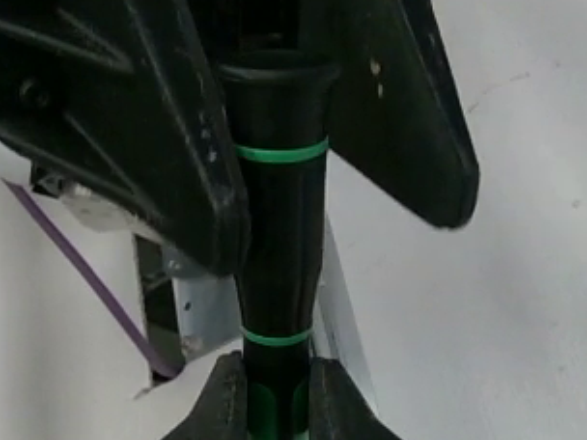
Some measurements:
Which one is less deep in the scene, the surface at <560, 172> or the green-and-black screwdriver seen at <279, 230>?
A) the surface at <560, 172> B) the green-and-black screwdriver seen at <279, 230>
B

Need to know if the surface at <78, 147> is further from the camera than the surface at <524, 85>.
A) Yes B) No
B

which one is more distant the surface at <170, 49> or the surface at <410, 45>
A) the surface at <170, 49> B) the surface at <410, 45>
B

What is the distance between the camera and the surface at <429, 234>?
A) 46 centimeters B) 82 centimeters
A

